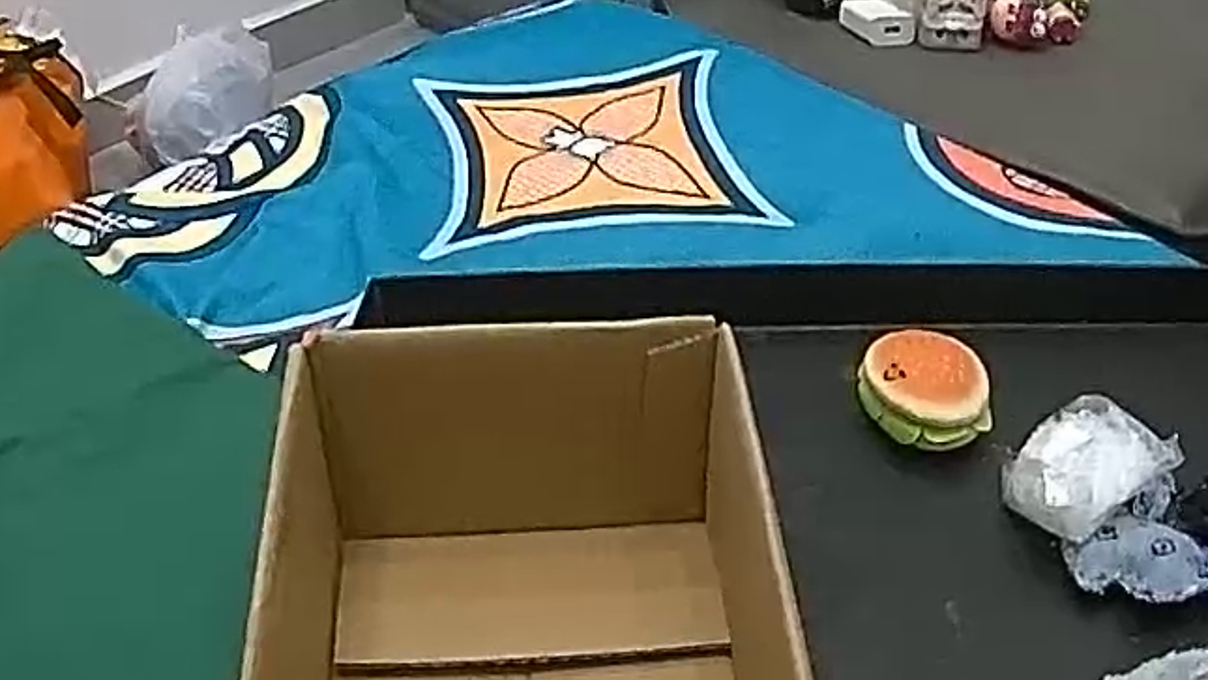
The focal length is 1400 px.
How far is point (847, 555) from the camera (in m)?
0.537
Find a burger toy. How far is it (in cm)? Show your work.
Position in the image: (920, 394)
Edges: (854, 391), (991, 391)
Apparent size = 991 - 854 = 137 px
Physical size: about 5.7 cm
Distance from the camera = focal length * physical size / apparent size = 1400 * 5.7 / 137 = 58.2 cm
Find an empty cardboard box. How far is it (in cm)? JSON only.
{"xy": [530, 643], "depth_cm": 49.6}
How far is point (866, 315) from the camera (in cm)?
63.2
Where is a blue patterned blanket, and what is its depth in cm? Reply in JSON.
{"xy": [607, 135], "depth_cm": 78.5}
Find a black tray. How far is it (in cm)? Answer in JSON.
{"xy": [946, 679], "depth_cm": 48.9}
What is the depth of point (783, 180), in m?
0.743
